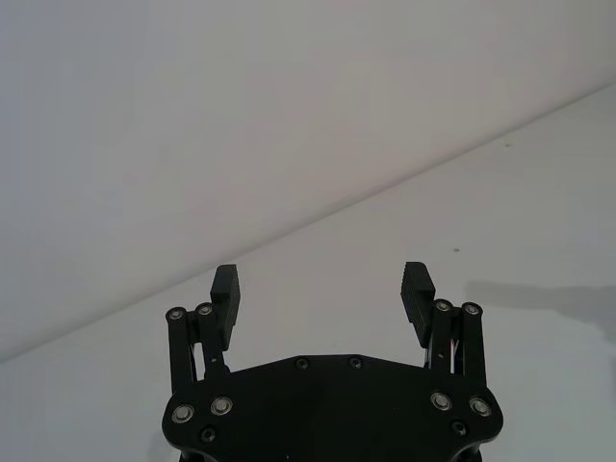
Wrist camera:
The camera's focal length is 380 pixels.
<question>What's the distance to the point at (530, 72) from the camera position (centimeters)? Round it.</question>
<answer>50 cm</answer>
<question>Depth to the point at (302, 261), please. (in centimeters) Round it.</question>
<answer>37 cm</answer>
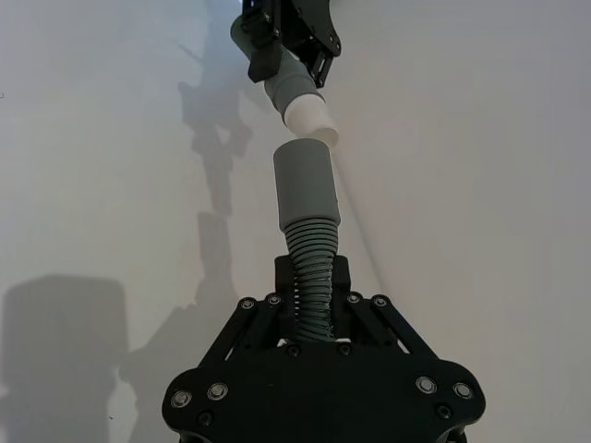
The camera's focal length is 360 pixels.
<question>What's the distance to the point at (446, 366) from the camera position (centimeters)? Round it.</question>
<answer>11 cm</answer>
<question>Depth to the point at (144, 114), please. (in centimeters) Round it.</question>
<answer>29 cm</answer>
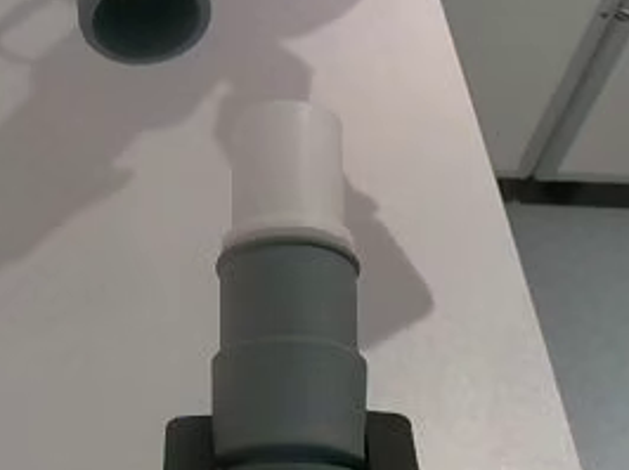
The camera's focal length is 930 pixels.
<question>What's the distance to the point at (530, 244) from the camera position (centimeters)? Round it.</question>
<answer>156 cm</answer>
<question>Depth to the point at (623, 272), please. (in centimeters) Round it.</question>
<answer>157 cm</answer>
